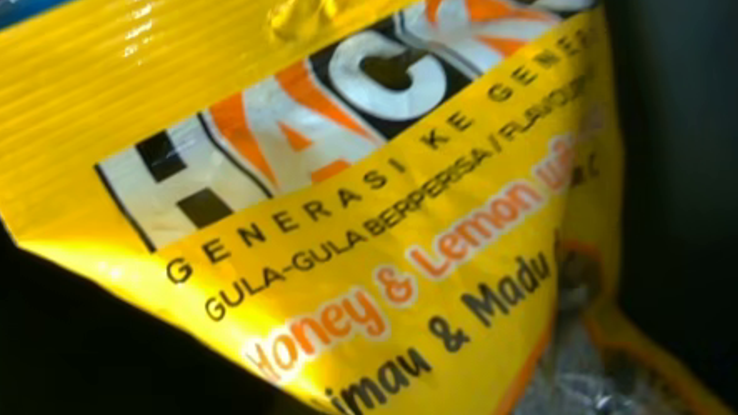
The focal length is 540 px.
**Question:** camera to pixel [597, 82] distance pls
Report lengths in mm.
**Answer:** About 92 millimetres.

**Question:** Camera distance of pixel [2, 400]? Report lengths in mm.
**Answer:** I'd estimate 73 millimetres.

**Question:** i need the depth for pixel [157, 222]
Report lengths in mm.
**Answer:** About 67 millimetres.

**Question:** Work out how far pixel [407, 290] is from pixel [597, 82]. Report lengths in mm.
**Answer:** Just about 49 millimetres.

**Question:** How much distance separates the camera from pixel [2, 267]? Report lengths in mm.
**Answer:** 84 millimetres, roughly.

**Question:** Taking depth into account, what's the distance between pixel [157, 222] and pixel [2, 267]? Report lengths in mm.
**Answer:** approx 39 millimetres

